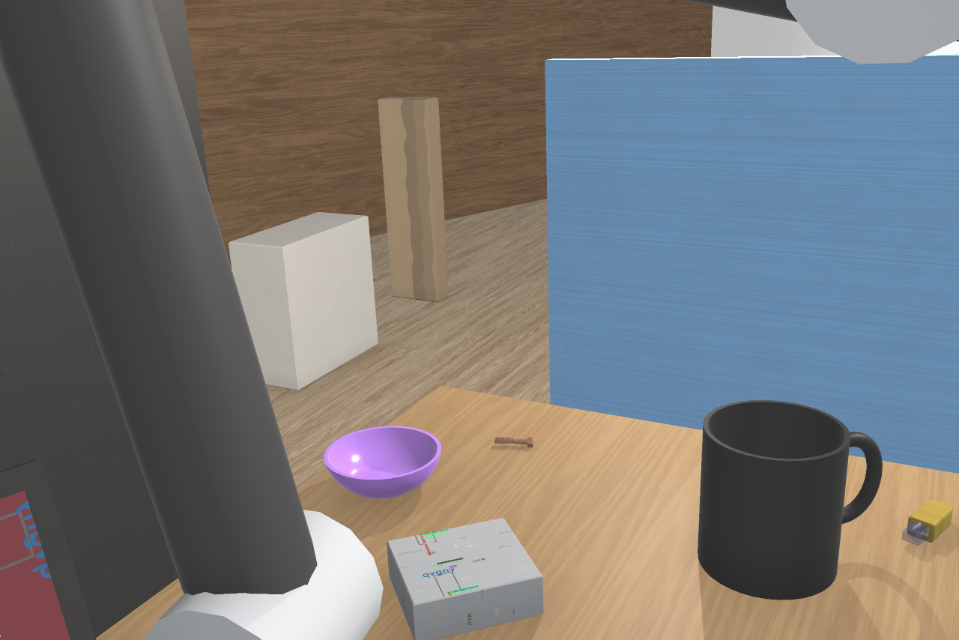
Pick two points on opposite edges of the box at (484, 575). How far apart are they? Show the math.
Actual span ≈ 8.7 cm
Endpoints: (396, 593), (534, 565)
Span in the image = √((534 - 396)² + (593 - 565)²) = 141 px
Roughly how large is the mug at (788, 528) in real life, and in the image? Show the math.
Actual span ≈ 12.7 cm
Endpoints: (786, 599), (794, 403)
Span in the image = √((794 - 786)² + (599 - 403)²) = 196 px
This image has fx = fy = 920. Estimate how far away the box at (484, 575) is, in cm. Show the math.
Distance = focal length × actual span / span in the image = 920 × 8.7 / 141 = 56.8 cm
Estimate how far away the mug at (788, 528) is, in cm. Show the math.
Distance = focal length × actual span / span in the image = 920 × 12.7 / 196 = 59.6 cm
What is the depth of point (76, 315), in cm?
86.0
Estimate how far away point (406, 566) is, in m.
0.570
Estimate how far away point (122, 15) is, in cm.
33.3
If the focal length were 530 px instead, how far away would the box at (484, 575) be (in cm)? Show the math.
Distance = focal length × actual span / span in the image = 530 × 8.7 / 141 = 32.7 cm
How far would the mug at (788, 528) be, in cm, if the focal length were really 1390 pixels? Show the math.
Distance = focal length × actual span / span in the image = 1390 × 12.7 / 196 = 90.1 cm
